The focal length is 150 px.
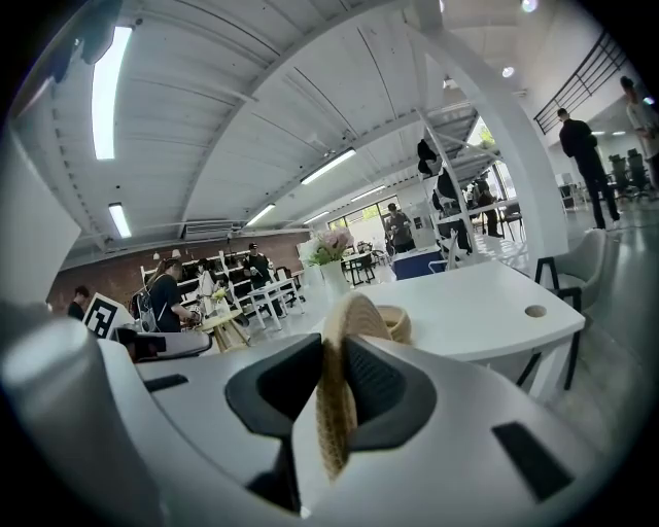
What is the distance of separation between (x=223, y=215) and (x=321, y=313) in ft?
11.824

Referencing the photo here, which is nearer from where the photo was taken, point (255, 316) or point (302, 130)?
point (302, 130)

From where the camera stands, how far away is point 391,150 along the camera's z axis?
118.97 inches

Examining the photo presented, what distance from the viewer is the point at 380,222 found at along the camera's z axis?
4.568 m

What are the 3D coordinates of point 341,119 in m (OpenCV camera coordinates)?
(0.107, -2.092, 1.849)

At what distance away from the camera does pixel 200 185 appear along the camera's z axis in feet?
6.865

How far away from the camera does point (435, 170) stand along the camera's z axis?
1483mm

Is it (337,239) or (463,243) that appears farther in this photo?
(463,243)

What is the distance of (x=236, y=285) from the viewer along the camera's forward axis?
3840 mm

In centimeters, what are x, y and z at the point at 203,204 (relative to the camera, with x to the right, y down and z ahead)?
(-282.8, -120.3, 266.3)

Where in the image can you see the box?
[399,322]

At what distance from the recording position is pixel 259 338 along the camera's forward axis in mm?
2401

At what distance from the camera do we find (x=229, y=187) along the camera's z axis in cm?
258.4

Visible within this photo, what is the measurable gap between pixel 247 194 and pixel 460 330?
13.057 ft

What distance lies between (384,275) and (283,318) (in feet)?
9.045

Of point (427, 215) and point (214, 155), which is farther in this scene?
point (427, 215)

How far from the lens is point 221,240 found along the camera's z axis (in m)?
4.005

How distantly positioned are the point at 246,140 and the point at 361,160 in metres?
2.483
